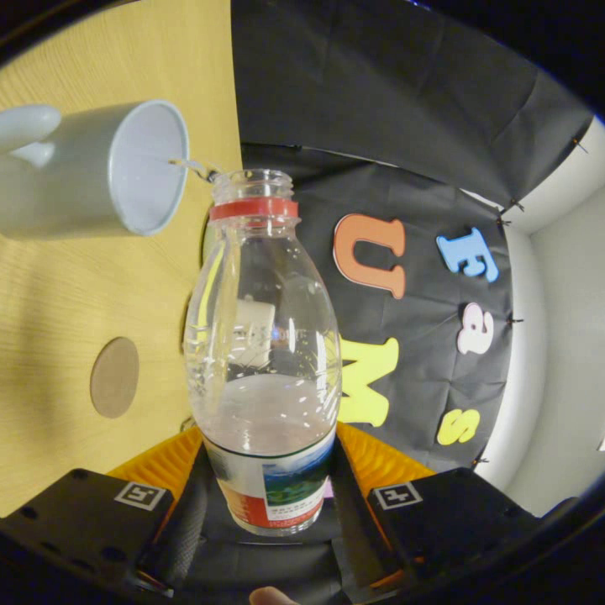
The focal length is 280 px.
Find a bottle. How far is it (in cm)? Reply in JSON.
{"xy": [263, 337], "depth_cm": 9.1}
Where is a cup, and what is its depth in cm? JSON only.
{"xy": [86, 172], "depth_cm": 7.7}
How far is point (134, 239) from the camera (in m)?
0.300
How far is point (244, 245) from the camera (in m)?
0.095
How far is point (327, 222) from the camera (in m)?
0.896
